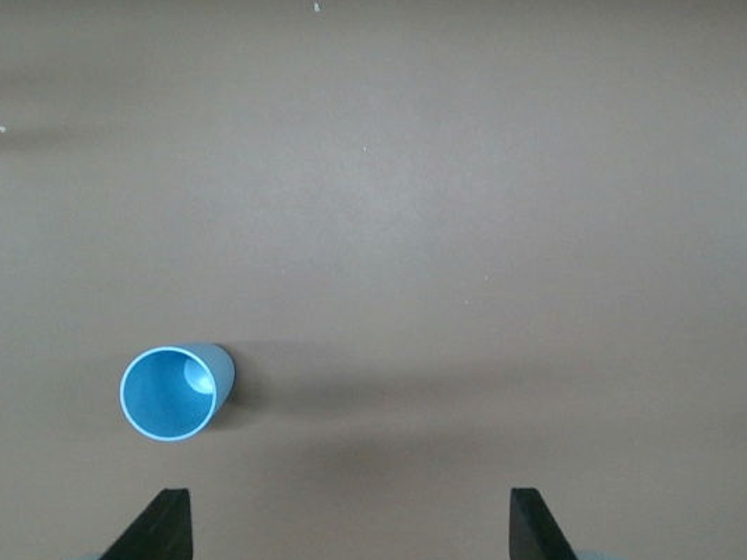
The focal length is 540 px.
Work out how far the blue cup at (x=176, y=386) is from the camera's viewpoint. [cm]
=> 51.7
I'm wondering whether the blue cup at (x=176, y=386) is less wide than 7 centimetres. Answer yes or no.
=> No.
